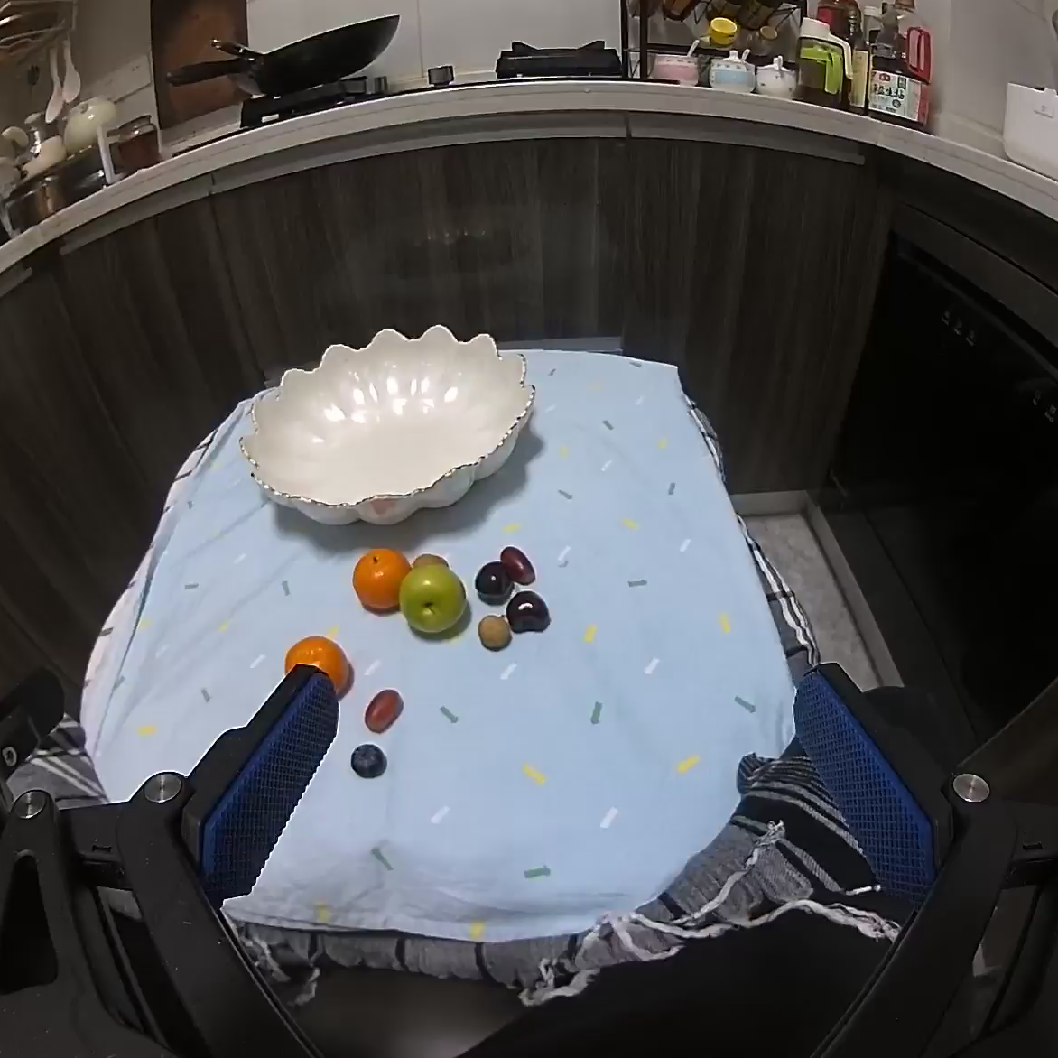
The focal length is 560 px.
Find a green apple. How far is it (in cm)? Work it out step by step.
Position in the image: (431, 598)
Edge pixels: (407, 574), (456, 623)
Size in the image = sqrt((456 - 407)**2 + (623 - 574)**2) = 69 px
Physical size ~ 4.7 cm
Depth = focal length * physical size / size in the image = 560 * 4.7 / 69 = 38.1 cm
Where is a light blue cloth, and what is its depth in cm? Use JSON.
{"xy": [558, 698], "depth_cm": 34.4}
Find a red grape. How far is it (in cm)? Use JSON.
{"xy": [384, 709], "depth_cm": 32.8}
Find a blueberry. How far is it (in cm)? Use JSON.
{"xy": [368, 761], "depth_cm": 30.0}
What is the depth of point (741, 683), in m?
0.343
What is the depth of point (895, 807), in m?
0.065
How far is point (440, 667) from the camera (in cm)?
36.3
